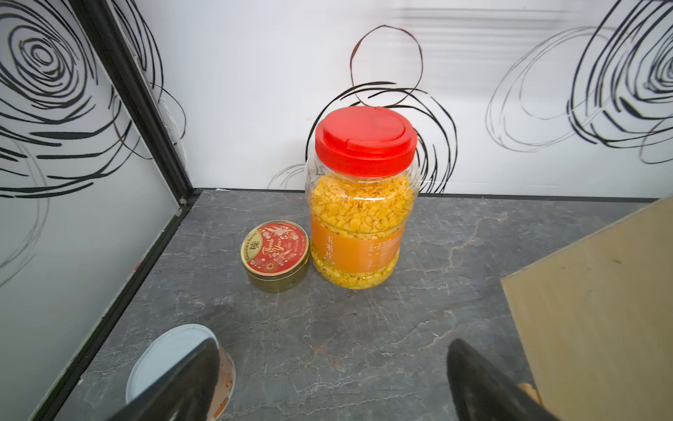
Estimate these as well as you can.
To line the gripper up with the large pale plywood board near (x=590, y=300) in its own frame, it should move 228 mm to the right and 72 mm down.
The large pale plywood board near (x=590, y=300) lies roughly 256 mm from the fingertips.
